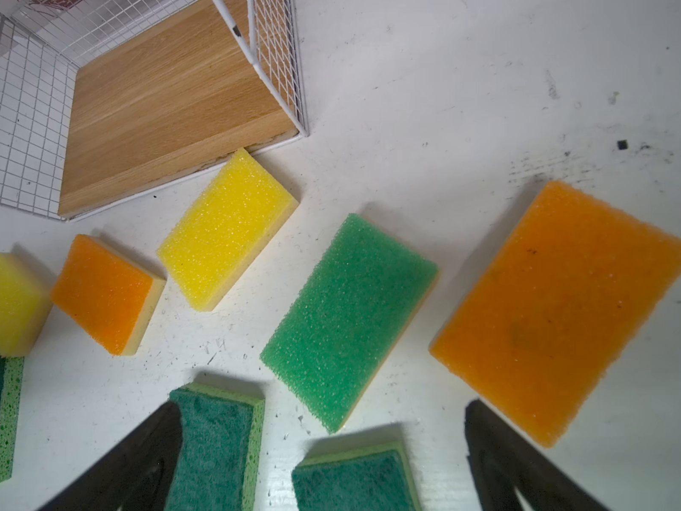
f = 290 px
### Between the orange sponge located at <576, 281> and the image centre, which has the larger pixel x-coordinate, the object or the centre?
the object

### Sweeping a ruler's edge top-to-bottom across the picture, which object does it meet first, the dark green sponge located at <363, 480> or the orange sponge located at <576, 281>?
the orange sponge

### After mirroring the image left-to-right, would the dark green sponge located at <363, 480> sit to the left or right of the orange sponge located at <576, 281>?
right

